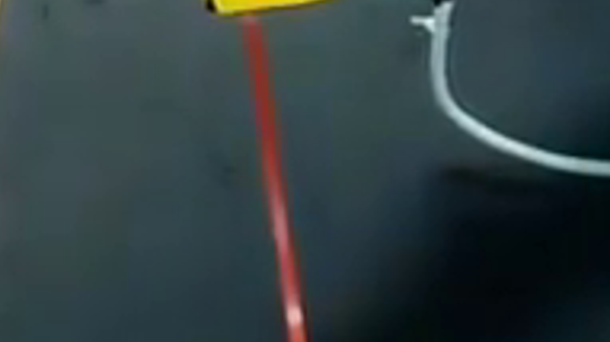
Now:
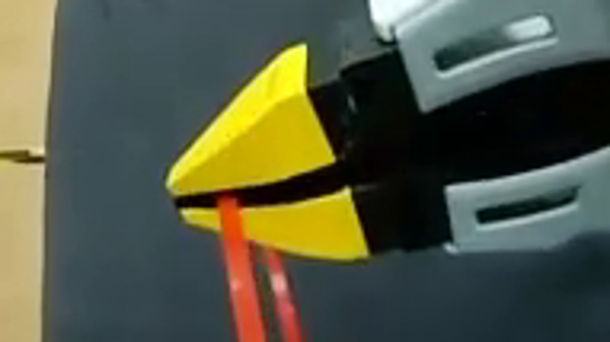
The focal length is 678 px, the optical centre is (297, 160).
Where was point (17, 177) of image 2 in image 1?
out of view
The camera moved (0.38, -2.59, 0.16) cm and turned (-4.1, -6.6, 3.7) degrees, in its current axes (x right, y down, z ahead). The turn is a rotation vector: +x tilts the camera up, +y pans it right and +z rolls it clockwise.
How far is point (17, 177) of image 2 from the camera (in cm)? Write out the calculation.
Same point in image 1: out of view, so can't triangulate
Depth ≈ 132.8 cm
